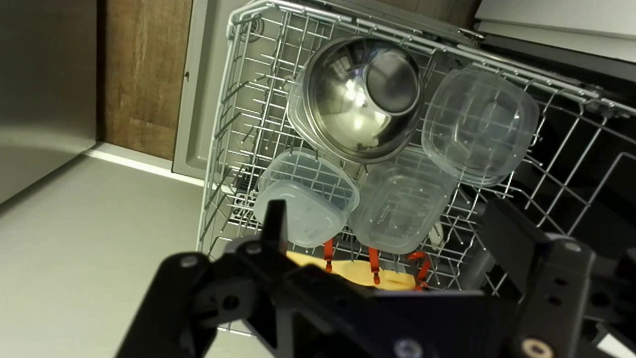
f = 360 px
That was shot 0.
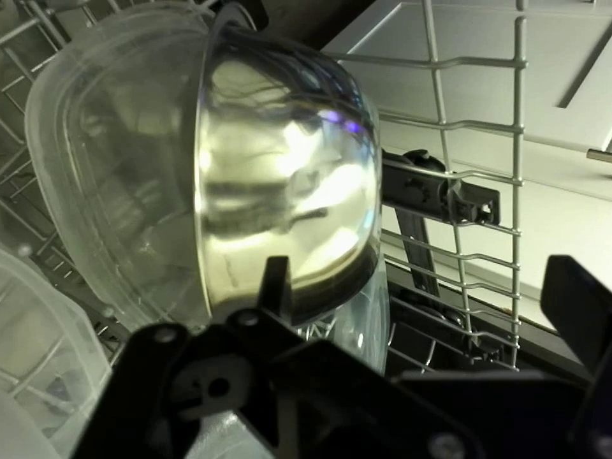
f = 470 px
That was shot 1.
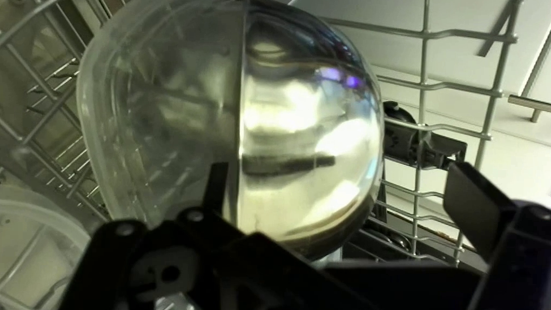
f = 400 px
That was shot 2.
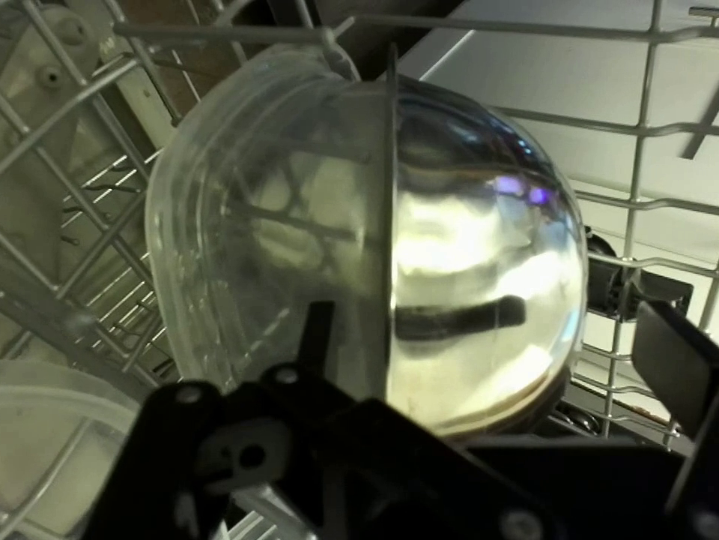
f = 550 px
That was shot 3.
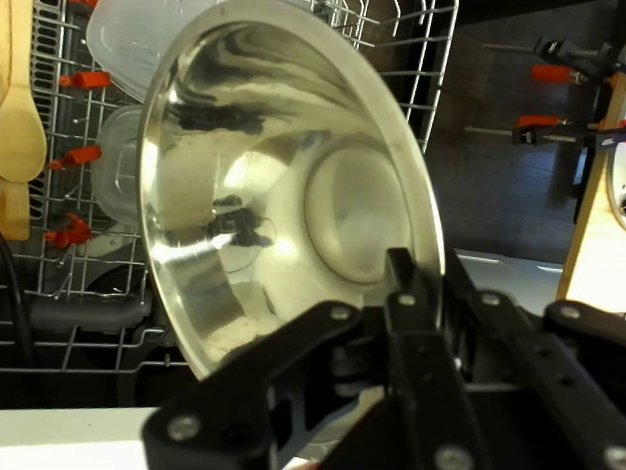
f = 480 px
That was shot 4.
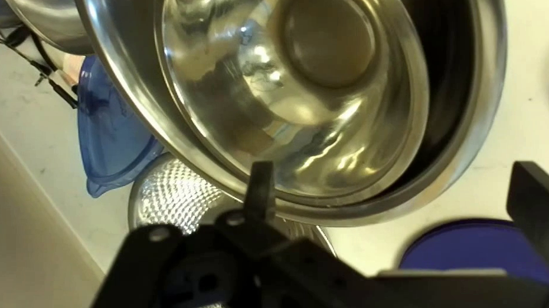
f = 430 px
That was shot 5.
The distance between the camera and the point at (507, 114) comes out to 31.3 cm.
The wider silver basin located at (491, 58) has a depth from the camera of 19.9 cm.
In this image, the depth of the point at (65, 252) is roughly 49.3 cm.
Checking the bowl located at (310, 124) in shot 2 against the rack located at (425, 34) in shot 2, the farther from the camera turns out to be the rack.
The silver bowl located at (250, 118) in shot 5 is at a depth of 35.0 cm.
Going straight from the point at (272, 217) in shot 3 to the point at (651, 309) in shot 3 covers 11.0 cm.
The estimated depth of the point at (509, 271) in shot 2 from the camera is 8.7 cm.
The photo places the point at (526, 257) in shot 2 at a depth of 9.2 cm.
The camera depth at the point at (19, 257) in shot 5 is 46.9 cm.
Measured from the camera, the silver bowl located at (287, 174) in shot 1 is 21.5 cm away.
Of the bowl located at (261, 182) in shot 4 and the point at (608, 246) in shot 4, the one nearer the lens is the bowl located at (261, 182) in shot 4.
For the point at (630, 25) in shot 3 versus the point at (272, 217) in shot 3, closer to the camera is the point at (272, 217) in shot 3.
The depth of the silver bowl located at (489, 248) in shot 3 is 17.1 cm.
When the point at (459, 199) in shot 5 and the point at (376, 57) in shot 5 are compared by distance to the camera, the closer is the point at (376, 57) in shot 5.
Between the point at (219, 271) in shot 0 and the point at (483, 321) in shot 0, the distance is 7.4 cm.
